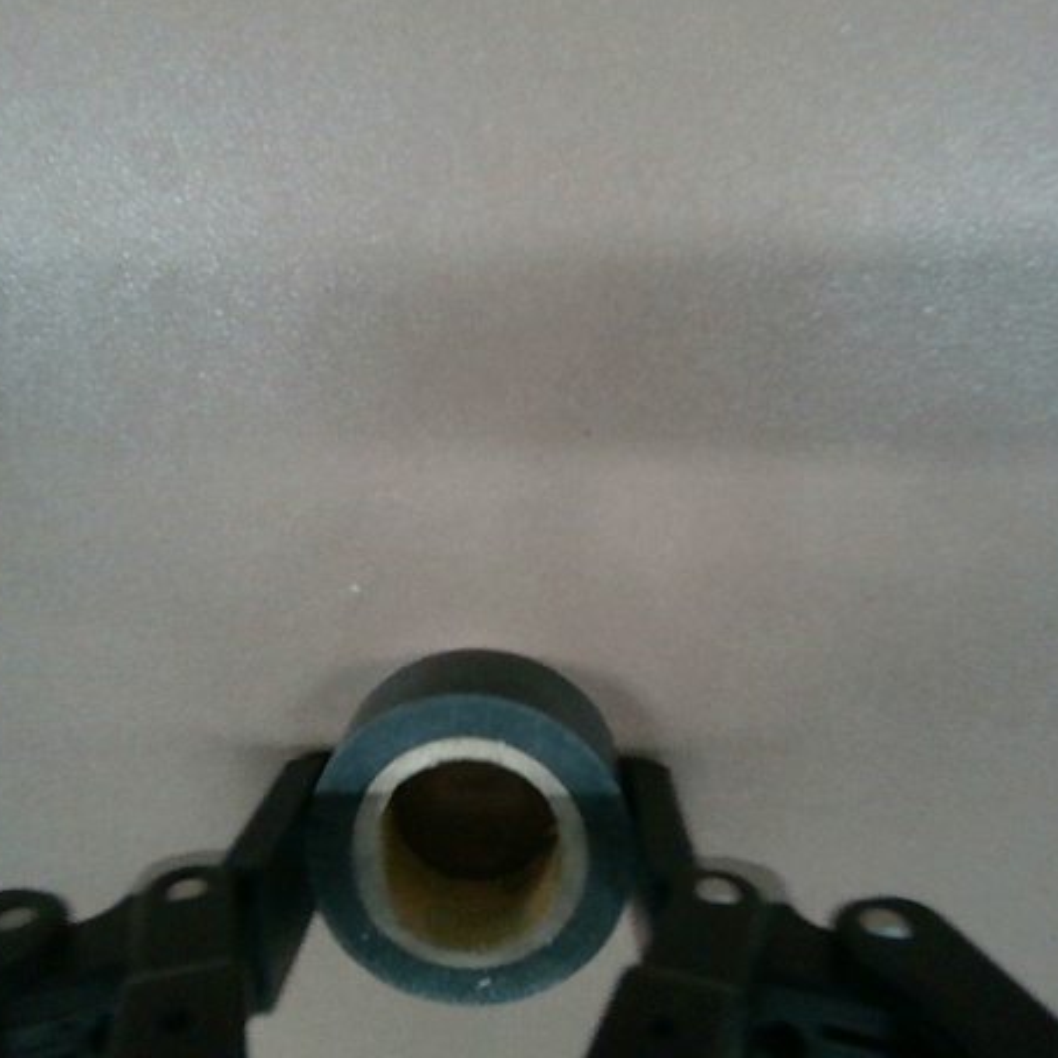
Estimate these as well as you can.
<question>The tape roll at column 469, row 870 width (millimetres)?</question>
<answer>50 millimetres.</answer>
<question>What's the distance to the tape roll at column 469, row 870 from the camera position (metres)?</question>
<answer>0.157 metres.</answer>
